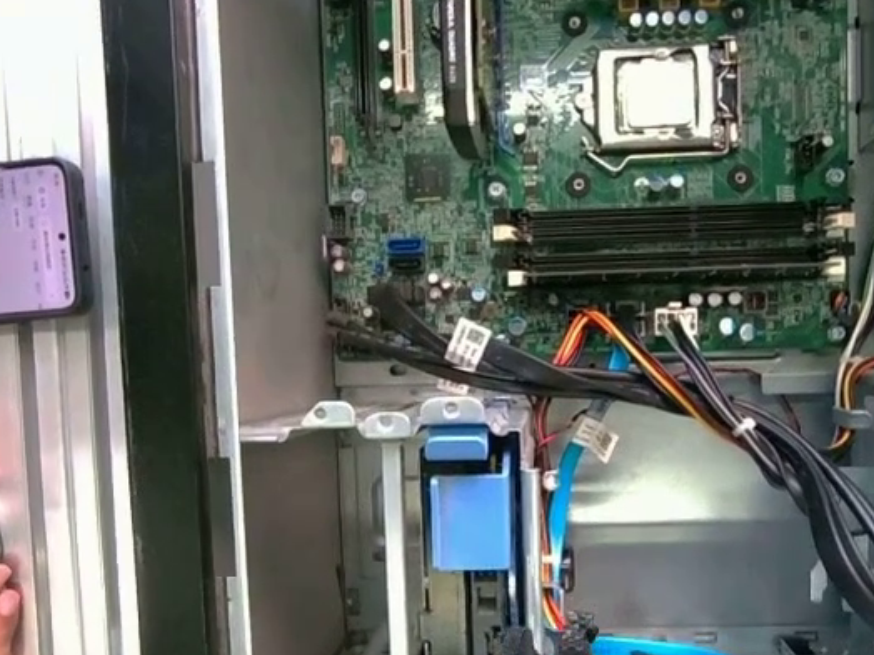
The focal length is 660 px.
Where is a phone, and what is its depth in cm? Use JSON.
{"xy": [22, 239], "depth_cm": 33.1}
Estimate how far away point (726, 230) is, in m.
0.30
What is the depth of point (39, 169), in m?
0.33
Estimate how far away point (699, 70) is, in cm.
29.9
